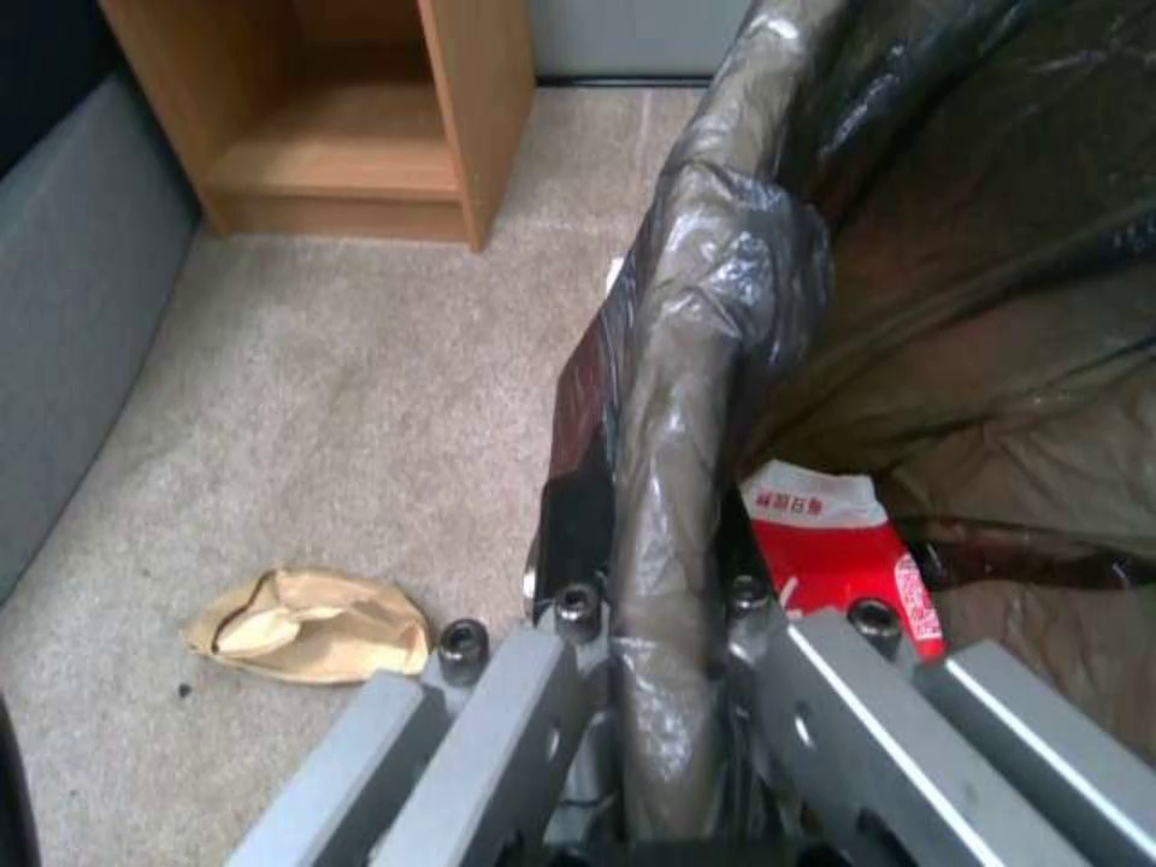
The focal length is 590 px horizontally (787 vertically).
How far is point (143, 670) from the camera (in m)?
0.558
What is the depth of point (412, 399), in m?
0.683
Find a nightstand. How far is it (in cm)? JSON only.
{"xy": [361, 110], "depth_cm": 86.3}
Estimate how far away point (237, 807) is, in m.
0.492
